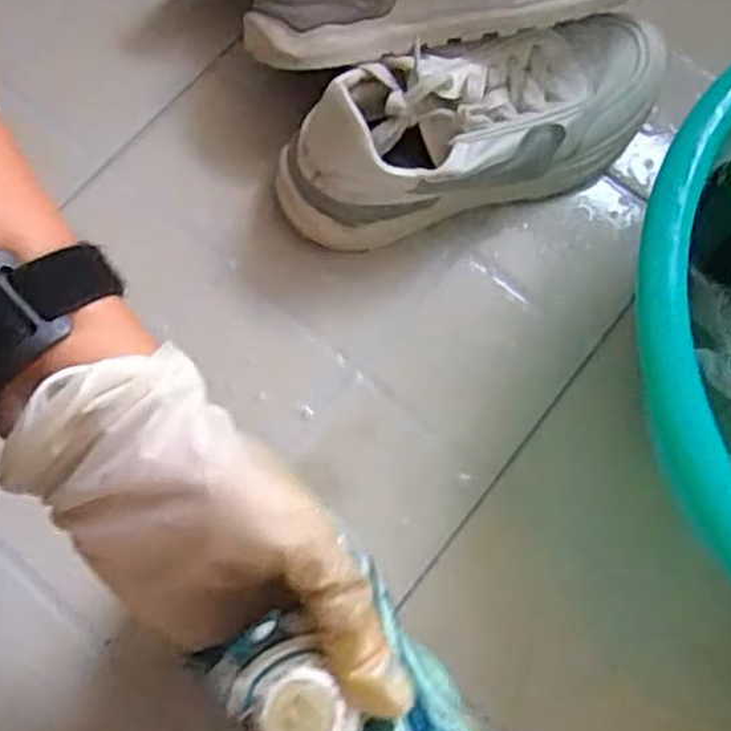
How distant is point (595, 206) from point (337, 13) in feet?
0.64

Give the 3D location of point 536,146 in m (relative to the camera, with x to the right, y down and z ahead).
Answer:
(0.094, -0.124, 0.471)

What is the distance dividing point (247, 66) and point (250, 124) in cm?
4.2

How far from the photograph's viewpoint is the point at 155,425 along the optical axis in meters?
0.26

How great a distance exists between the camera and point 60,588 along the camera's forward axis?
431 mm

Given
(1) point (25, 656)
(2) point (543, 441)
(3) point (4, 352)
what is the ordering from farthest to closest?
(2) point (543, 441) > (1) point (25, 656) > (3) point (4, 352)

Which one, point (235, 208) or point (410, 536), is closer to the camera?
point (410, 536)

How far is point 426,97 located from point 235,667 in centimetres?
33.3

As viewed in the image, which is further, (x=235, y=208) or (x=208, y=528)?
(x=235, y=208)

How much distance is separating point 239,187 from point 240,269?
2.19 inches

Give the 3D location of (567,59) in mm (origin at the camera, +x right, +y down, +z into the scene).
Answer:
(118, -184, 500)

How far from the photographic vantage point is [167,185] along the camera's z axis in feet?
1.69

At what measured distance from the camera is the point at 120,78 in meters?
0.54

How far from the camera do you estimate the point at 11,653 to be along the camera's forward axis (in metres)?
0.43

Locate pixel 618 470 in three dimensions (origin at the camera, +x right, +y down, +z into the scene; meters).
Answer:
(0.143, 0.058, 0.489)

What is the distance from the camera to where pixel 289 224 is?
49.8 centimetres

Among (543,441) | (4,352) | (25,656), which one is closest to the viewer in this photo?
(4,352)

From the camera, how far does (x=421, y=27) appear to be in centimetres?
47.6

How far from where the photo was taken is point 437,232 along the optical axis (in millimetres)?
510

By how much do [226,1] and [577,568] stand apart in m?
0.42

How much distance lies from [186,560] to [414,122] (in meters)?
0.31

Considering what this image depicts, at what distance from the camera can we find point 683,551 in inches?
18.67

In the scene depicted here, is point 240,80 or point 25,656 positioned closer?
point 25,656
